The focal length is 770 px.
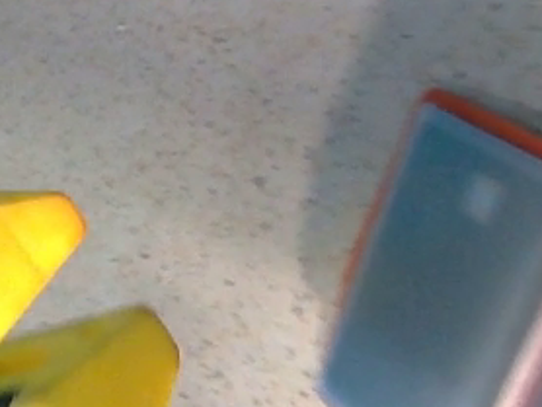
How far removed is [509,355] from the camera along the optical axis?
0.182 meters

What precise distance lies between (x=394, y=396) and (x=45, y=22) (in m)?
0.295

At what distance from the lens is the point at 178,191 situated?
0.313 m

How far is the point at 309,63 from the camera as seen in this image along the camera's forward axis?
0.255 m

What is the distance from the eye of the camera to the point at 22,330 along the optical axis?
1.383 ft

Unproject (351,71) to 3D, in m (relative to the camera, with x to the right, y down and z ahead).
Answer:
(0.026, -0.042, 0.239)

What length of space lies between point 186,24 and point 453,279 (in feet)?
0.554

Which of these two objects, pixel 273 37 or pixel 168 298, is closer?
pixel 273 37

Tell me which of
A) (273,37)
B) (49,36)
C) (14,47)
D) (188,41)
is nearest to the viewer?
(273,37)

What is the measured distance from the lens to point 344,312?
0.739 feet

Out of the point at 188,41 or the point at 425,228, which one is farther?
the point at 188,41

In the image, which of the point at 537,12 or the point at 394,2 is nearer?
the point at 537,12

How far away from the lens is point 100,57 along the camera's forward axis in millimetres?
364

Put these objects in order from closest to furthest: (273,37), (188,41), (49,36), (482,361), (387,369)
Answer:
(482,361)
(387,369)
(273,37)
(188,41)
(49,36)

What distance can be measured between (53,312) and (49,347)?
0.267 metres

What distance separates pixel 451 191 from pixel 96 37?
22.9 centimetres

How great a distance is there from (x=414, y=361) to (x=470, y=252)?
35 millimetres

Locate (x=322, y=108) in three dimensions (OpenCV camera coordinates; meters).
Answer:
(0.017, -0.031, 0.249)

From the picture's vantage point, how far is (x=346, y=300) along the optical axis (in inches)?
8.97

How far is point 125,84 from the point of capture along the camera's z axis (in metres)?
0.346

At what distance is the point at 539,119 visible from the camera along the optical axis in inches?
7.44

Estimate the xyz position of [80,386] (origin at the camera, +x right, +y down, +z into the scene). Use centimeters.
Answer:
(-3.2, 3.1, 13.1)

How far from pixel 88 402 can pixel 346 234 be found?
0.124m
